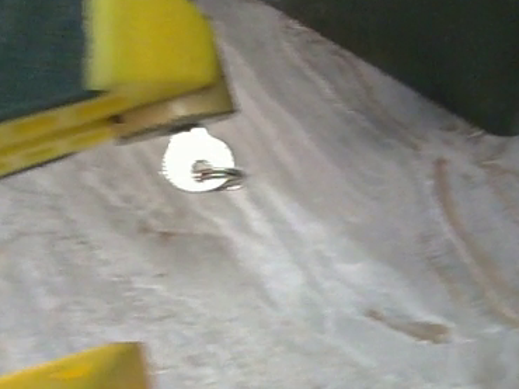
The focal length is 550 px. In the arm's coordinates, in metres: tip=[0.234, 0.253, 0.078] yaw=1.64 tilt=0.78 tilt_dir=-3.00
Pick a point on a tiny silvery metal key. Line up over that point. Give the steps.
Tiny silvery metal key: at (194, 163)
Where the gripper would land: (353, 360)
Offset right in the image ≈ -0.048 m
Offset up in the image ≈ 0.058 m
Image right, in the arm's axes = (cos(yaw), sin(yaw)) = (cos(1.64), sin(1.64)) = (-0.069, 0.998)
Image up, in the arm's axes = (-sin(yaw), cos(yaw)) = (-0.998, -0.069)
Move = offset right * image right + offset up * image up = -0.048 * (-0.069, 0.998) + 0.058 * (-0.998, -0.069) = (-0.055, -0.052) m
New position = tip + move = (0.234, 0.253) + (-0.055, -0.052) = (0.179, 0.201) m
Distance to move = sqrt((-0.055)^2 + (-0.052)^2) = 0.076 m
Lined up already (within 0.02 m)? 0.076 >= 0.02, so no
